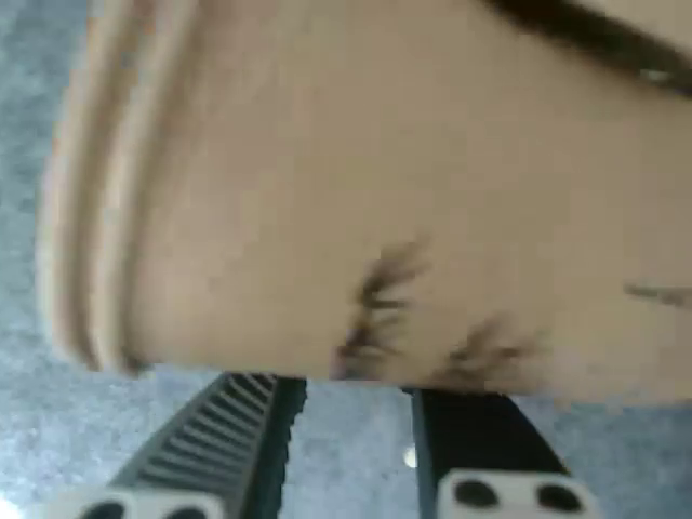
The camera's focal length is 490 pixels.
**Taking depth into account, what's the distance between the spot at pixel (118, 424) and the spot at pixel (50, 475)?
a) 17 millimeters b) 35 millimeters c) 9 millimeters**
b) 35 millimeters

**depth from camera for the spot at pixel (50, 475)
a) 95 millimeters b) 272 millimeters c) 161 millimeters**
c) 161 millimeters

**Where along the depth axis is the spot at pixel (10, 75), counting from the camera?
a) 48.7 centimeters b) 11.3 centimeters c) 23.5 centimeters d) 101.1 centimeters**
b) 11.3 centimeters

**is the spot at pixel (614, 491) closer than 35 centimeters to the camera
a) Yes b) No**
a) Yes

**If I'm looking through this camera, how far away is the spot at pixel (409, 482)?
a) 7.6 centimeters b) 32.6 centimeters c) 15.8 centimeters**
c) 15.8 centimeters

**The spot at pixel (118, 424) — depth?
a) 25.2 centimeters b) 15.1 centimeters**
b) 15.1 centimeters

